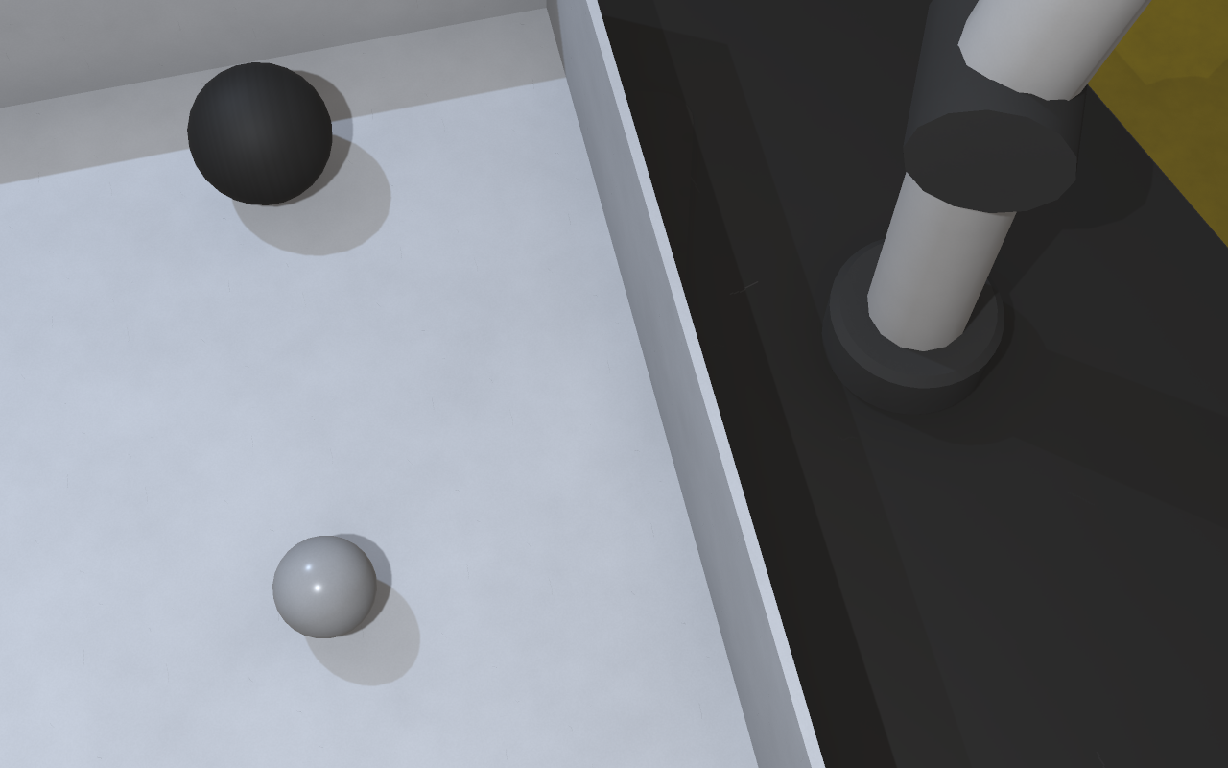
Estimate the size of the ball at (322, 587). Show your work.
True span ≈ 4.2 cm
Edge pixels: (272, 587), (376, 587)
Span in the image = 376 − 272 = 104 px
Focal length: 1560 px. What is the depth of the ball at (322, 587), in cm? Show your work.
Depth = focal length × true span / span in the image = 1560 × 4.2 / 104 = 63.0 cm
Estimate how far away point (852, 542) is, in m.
0.686
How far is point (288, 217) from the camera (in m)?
0.754
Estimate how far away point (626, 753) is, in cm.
64.2
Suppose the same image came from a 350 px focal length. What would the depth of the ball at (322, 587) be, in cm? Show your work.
Depth = focal length × true span / span in the image = 350 × 4.2 / 104 = 14.1 cm
